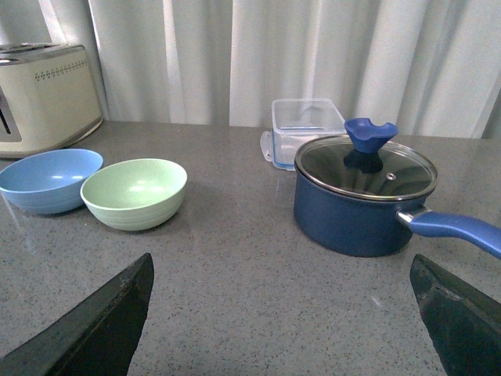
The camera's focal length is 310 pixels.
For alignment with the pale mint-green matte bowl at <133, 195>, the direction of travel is left.
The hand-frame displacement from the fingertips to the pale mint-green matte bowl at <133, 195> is 18.5 cm to the left, 16.8 cm down and 32.4 cm forward.
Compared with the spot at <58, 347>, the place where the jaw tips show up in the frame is higher.
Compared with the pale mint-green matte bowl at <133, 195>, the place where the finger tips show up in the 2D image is lower.
